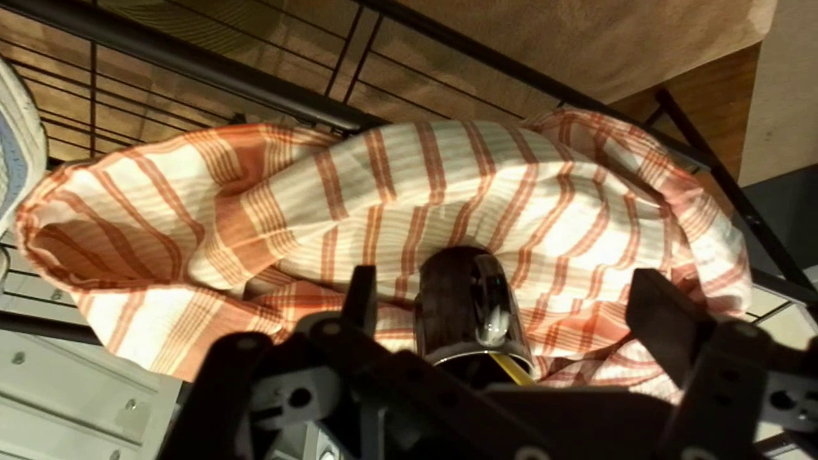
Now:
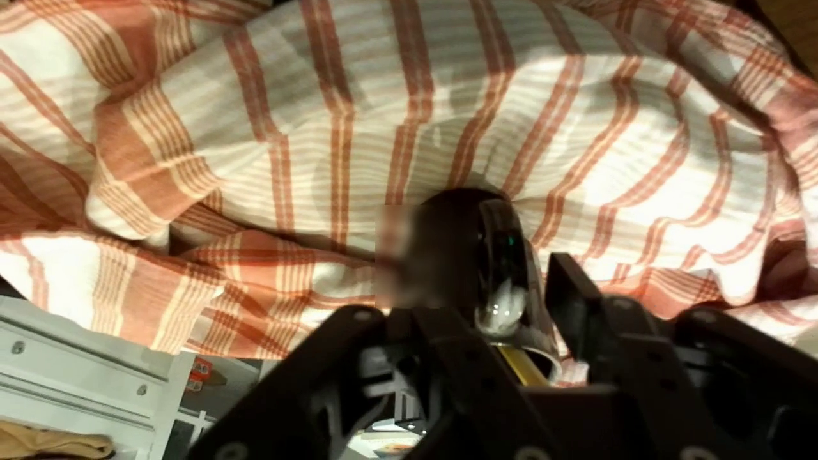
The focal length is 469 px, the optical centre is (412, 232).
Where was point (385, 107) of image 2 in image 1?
[415, 197]
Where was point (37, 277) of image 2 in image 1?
[123, 323]
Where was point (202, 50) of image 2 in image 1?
[299, 163]
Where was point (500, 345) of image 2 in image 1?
[492, 352]
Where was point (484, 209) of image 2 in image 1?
[478, 260]
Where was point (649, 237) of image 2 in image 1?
[593, 279]
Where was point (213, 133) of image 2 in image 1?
[302, 215]
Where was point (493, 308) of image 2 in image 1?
[488, 326]
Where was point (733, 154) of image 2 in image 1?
[640, 221]
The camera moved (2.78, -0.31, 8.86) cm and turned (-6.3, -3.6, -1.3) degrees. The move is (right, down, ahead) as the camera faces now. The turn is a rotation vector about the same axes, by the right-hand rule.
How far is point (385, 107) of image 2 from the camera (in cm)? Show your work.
Same point in image 1: (415, 197)
Lens distortion: small
With the camera's turn undone = (415, 197) rotated by (6.3, 3.6, 1.3) degrees = (446, 145)
Parallax in x = 446 − 385 = 61 px
Pixels from centre = 446 − 412 = 34 px
Depth = (focal length × move right − pixels from centre × move ahead) / parallax = (469 × 2.78 − 34 × 8.86) / 61 = (1303.82 − 301.24) / 61 = 1002.58 / 61 = 16.4 cm
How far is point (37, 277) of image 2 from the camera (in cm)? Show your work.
Same point in image 1: (123, 323)
Lens distortion: small
With the camera's turn undone = (123, 323) rotated by (6.3, 3.6, 1.3) degrees = (165, 262)
Parallax in x = 165 − 37 = 128 px
Pixels from centre = 165 − 412 = -247 px
Depth = (focal length × move right − pixels from centre × move ahead) / parallax = (469 × 2.78 − (-247) × 8.86) / 128 = (1303.82 − (-2188.42)) / 128 = 3492.24 / 128 = 27.3 cm
